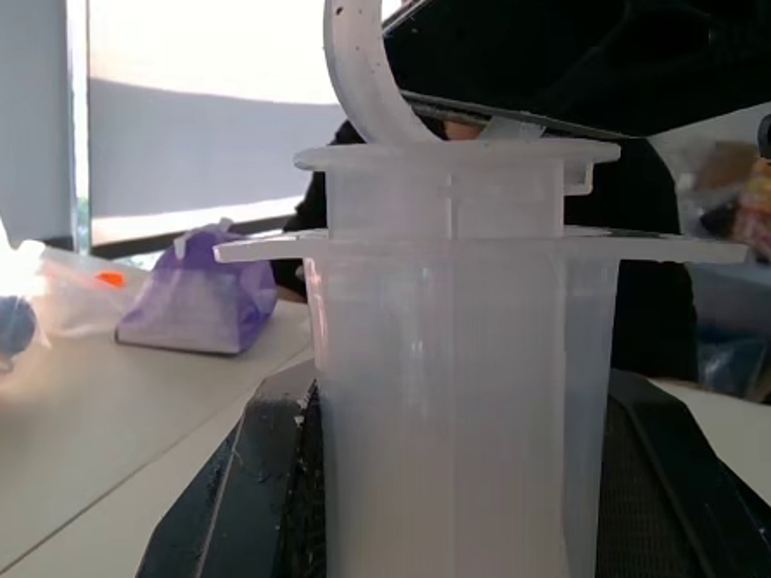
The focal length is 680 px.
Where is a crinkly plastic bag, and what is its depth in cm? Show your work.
Pixel: (201, 305)
Edges: (154, 270), (259, 334)
Apparent size = sqrt((259 - 154)**2 + (334 - 270)**2) = 123 px
Physical size ~ 9.7 cm
Distance = focal length * physical size / apparent size = 680 * 9.7 / 123 = 53.6 cm
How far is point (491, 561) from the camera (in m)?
0.080
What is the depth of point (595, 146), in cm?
7.4
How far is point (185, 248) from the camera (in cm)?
51.8
